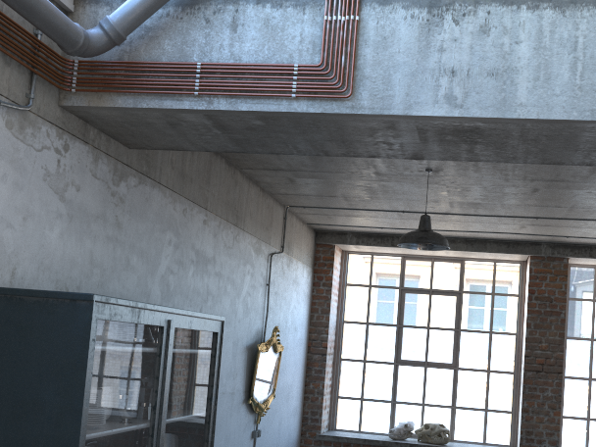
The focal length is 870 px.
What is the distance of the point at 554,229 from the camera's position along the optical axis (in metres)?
11.4

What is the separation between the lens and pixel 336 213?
1148 cm

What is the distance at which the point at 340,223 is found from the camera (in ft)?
40.5

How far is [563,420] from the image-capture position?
13.0 metres

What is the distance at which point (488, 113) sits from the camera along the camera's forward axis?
473 cm

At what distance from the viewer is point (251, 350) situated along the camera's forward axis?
9903mm

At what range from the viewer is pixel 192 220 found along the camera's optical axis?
25.3ft

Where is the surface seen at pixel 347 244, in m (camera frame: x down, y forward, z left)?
(0.32, 13.19, -0.75)

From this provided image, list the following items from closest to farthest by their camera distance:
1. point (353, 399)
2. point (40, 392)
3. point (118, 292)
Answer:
point (40, 392) < point (118, 292) < point (353, 399)

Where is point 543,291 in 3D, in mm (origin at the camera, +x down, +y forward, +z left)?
(995, 12577, -3590)

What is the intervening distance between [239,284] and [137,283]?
9.20 feet

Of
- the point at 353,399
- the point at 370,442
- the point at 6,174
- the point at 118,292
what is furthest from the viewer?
the point at 353,399

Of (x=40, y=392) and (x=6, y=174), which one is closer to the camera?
(x=40, y=392)

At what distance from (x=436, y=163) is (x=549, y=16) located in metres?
3.37

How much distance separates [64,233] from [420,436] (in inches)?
340

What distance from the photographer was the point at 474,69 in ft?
15.7

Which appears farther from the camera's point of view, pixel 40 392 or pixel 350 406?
pixel 350 406

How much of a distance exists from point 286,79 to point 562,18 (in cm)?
155

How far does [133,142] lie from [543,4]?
2.88 meters

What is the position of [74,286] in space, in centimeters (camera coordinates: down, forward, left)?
(40, 557, 142)

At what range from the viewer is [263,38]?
5059mm

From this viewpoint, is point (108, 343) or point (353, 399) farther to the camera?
point (353, 399)

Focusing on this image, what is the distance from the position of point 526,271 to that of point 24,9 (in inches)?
407
